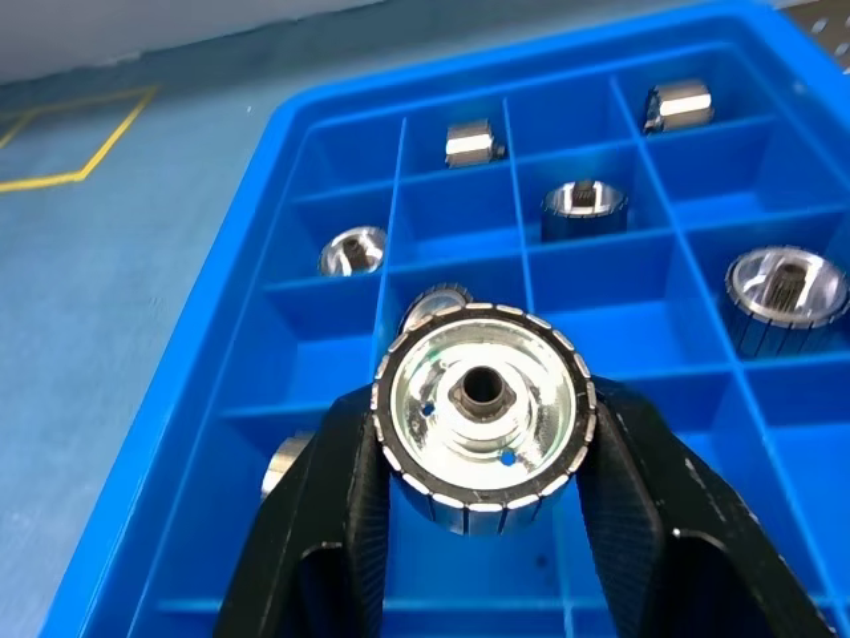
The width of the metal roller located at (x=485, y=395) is 3.8 cm.
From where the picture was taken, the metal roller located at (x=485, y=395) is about 9.5 cm away.
